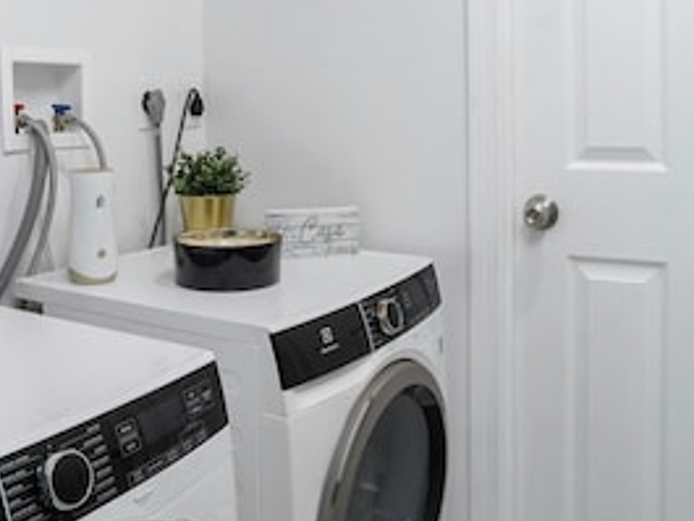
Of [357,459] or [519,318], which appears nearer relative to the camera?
[357,459]

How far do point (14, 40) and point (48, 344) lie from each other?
703 mm

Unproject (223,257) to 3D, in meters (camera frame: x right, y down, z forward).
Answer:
(-0.22, -0.01, 1.41)

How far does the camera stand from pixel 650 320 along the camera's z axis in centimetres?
170

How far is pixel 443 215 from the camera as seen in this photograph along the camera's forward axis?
5.85 ft

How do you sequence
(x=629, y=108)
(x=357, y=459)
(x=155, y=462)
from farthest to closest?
(x=629, y=108), (x=357, y=459), (x=155, y=462)

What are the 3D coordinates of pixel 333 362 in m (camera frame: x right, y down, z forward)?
(-0.02, 0.16, 1.29)

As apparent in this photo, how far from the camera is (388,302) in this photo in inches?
58.2

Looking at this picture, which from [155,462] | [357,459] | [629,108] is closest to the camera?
[155,462]

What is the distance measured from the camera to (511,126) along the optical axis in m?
1.73

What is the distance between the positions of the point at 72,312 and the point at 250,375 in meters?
0.39

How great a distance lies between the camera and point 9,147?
1514 mm

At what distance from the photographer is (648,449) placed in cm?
175

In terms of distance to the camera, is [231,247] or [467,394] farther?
[467,394]

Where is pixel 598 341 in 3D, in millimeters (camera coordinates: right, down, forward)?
(537, 164, 1751)

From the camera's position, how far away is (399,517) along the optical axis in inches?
66.2

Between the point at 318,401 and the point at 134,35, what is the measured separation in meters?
1.02

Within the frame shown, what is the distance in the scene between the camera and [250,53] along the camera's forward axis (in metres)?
1.94

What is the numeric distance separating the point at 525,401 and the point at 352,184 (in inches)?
24.7

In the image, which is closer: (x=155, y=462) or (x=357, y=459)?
(x=155, y=462)

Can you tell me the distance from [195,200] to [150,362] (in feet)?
2.36

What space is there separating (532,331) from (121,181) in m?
0.99

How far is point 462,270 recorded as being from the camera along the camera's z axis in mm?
1783
